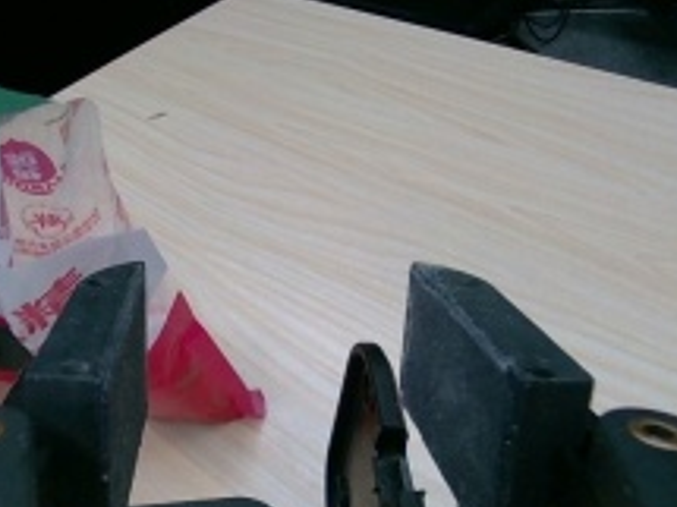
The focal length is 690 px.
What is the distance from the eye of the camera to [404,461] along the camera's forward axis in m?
0.127

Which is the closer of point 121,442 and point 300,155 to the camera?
point 121,442

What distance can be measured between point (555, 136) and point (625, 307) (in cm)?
15.0

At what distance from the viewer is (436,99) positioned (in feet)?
1.700

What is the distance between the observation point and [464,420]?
0.086 metres

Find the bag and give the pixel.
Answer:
(11, 212)

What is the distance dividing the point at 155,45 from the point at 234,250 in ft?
0.970

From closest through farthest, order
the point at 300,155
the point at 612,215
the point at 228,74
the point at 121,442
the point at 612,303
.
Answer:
the point at 121,442 → the point at 612,303 → the point at 612,215 → the point at 300,155 → the point at 228,74

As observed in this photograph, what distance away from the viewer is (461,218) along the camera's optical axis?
16.62 inches

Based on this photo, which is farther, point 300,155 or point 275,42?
point 275,42

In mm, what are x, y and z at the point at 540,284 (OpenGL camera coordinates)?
(103, -17, -383)

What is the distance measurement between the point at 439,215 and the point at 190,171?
0.561ft

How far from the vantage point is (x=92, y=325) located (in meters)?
0.078

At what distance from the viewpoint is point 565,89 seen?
1.704 ft

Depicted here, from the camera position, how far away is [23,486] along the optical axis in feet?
0.182

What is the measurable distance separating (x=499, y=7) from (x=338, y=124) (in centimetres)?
139.3

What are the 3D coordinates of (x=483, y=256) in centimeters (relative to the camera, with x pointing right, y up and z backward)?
(7.8, -0.2, -39.8)

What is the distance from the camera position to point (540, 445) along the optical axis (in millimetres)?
76
